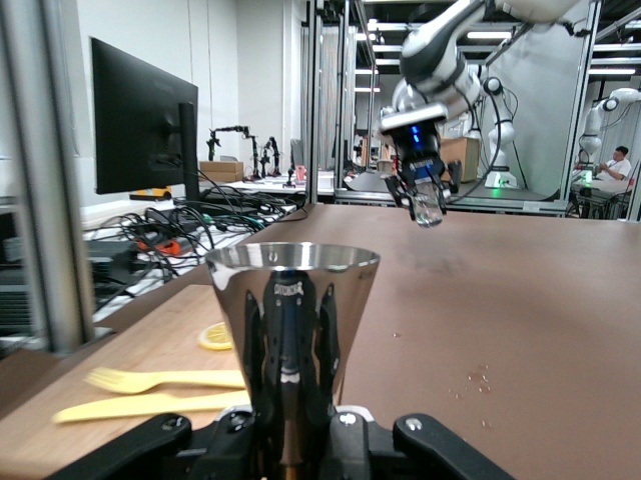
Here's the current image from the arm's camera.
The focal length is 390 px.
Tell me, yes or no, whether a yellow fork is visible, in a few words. Yes, there is one.
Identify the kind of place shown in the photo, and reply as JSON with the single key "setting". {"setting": "robotics lab"}
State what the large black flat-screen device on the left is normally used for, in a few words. Displaying computer output
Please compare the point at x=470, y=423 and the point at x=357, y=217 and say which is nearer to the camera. The point at x=470, y=423
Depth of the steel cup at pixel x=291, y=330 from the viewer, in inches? 3.9 inches
